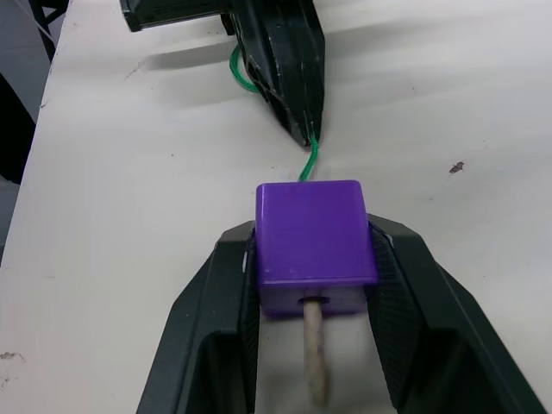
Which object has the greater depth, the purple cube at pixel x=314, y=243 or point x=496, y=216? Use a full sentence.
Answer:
Of the purple cube at pixel x=314, y=243 and point x=496, y=216, the one sitting further away is point x=496, y=216.
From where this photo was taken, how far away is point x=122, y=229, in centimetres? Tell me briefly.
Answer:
The camera sees point x=122, y=229 at a depth of 12.0 centimetres.
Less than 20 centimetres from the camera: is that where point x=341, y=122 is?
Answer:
yes
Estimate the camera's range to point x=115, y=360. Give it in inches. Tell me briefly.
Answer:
The depth of point x=115, y=360 is 3.8 inches.
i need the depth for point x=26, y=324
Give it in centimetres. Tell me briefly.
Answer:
The z-distance from the camera to point x=26, y=324 is 10.3 centimetres.
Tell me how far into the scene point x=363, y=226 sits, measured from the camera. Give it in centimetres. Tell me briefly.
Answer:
Point x=363, y=226 sits 8.6 centimetres from the camera.
